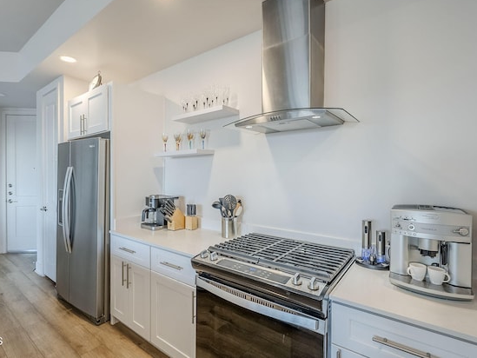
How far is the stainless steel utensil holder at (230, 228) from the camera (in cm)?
207.8
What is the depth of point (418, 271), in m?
1.135
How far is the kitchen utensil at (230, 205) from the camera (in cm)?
210.4
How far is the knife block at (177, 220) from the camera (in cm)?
239.8
